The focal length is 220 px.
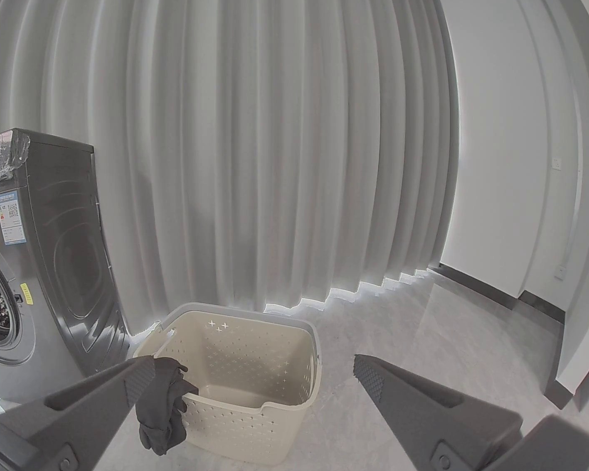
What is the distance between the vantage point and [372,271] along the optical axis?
1.360 m

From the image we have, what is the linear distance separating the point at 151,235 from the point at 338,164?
87.2 cm

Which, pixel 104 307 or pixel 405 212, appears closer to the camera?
pixel 104 307

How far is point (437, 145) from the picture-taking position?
1321 millimetres

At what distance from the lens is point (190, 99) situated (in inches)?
26.58

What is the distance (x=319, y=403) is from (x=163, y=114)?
1149 mm

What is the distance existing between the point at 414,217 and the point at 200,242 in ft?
4.266

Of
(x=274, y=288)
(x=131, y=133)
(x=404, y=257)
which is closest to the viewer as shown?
(x=131, y=133)

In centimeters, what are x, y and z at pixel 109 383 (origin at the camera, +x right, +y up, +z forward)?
(-6.4, -5.3, 4.8)

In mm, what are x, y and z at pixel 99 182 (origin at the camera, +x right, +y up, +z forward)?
(-665, 200, 555)

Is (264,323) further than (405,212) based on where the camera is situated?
No

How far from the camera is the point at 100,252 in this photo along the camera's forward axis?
22.19 inches

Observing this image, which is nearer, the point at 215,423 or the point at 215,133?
the point at 215,423

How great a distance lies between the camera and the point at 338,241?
115.9 cm

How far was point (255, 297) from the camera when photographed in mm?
990

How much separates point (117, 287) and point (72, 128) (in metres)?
0.652

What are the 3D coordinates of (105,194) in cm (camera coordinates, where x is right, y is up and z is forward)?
(-66.1, 16.2, 58.3)

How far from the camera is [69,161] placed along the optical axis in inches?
15.08

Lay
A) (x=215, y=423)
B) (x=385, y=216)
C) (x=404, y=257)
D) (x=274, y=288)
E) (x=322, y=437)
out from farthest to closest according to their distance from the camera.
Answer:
(x=404, y=257)
(x=385, y=216)
(x=274, y=288)
(x=322, y=437)
(x=215, y=423)

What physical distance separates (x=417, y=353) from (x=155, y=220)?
1.245m

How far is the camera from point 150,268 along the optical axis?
2.540 feet

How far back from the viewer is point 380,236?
4.229 ft
